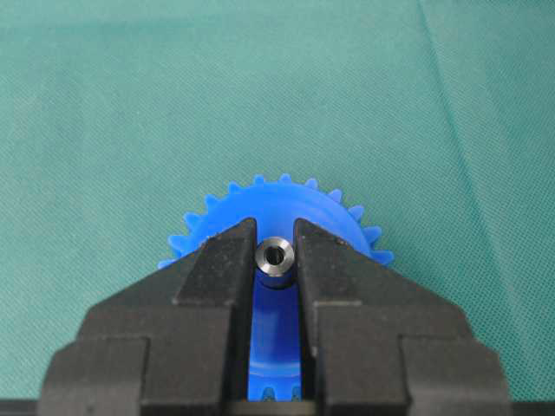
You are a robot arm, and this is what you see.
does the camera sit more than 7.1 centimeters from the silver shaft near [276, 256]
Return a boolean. true
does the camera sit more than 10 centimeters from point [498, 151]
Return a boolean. true
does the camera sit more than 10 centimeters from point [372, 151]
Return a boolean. true
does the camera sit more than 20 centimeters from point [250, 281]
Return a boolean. false
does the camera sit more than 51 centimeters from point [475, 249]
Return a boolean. false
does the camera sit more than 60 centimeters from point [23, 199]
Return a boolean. false
